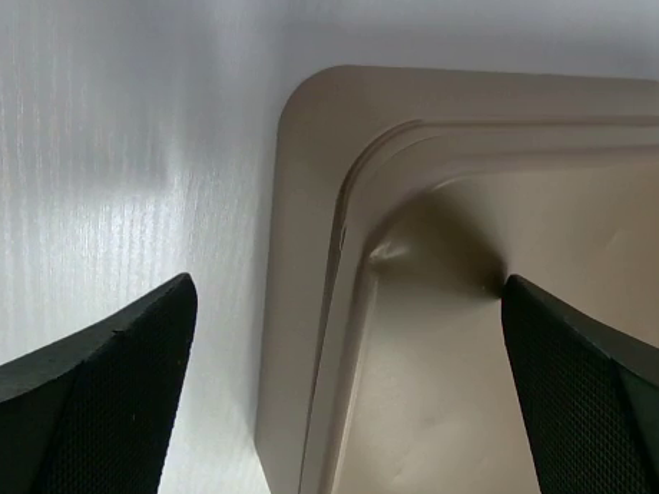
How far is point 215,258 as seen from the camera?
7.55 inches

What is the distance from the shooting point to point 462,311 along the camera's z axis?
145 mm

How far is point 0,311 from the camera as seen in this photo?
0.17m

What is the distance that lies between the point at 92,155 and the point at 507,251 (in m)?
0.12

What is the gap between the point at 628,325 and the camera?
18.1cm

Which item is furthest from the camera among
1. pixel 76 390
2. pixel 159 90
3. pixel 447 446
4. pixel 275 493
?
pixel 275 493

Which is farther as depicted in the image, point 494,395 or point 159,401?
point 494,395

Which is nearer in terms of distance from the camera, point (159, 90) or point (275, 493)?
point (159, 90)

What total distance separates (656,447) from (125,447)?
8.8 cm

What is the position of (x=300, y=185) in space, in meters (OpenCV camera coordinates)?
(-0.008, -0.017, 0.158)

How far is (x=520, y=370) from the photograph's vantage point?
13.3 centimetres

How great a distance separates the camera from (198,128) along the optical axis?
0.546ft

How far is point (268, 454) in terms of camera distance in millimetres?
226

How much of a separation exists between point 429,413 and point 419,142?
8.1 cm

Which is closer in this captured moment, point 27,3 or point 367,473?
point 27,3

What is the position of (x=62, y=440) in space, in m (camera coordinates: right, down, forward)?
(-0.039, 0.028, 0.084)

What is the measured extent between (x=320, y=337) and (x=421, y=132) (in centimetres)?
6.2

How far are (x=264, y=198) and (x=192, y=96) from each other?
41mm

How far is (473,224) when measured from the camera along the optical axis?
13.0 cm

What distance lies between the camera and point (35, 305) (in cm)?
17.7

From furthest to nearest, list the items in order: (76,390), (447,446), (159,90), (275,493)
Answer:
(275,493) > (447,446) > (159,90) > (76,390)

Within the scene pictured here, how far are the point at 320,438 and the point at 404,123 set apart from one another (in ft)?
0.30

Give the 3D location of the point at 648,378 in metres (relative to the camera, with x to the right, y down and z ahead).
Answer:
(0.046, 0.019, 0.080)
